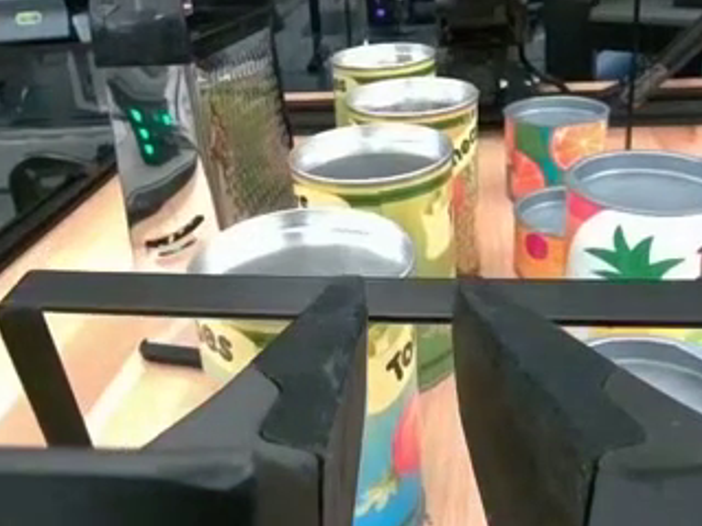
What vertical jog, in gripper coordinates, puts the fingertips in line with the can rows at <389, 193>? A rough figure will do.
The gripper should go 4 cm down.

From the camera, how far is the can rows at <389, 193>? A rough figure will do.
27 cm, roughly.

